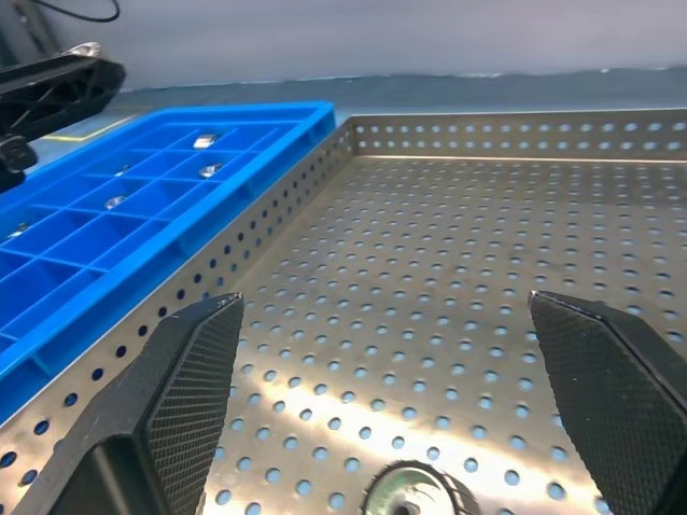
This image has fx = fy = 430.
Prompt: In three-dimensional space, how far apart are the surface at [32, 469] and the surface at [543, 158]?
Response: about 42.2 centimeters

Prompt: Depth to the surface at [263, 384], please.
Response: about 23.5 centimeters

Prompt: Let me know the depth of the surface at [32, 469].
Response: about 19.8 centimeters

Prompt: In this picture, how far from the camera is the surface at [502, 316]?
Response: about 24.7 centimeters

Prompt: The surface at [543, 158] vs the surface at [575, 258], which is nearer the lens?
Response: the surface at [575, 258]

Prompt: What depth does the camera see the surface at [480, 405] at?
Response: about 20.4 centimeters

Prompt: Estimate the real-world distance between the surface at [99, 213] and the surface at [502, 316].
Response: about 32.5 centimeters

